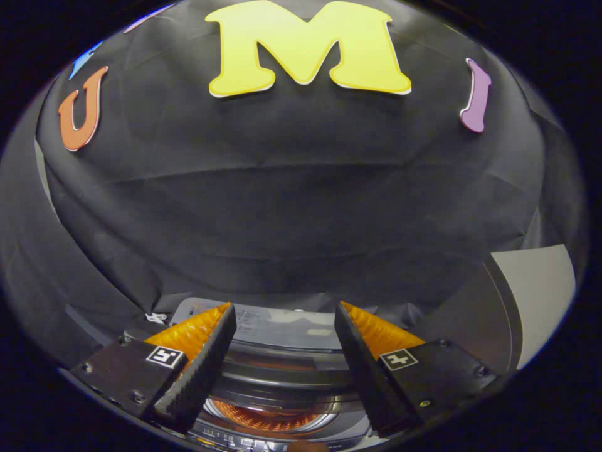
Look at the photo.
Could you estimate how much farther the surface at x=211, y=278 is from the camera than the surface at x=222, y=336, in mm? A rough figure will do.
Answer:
Roughly 349 millimetres
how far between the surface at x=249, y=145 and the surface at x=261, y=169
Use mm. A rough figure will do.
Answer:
Roughly 46 millimetres
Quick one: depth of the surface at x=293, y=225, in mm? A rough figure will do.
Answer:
Roughly 357 millimetres
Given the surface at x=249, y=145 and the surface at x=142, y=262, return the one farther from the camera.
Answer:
The surface at x=142, y=262
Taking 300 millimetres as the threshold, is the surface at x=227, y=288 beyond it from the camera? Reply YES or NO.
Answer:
YES
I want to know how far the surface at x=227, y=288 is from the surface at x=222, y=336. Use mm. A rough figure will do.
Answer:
Roughly 401 millimetres
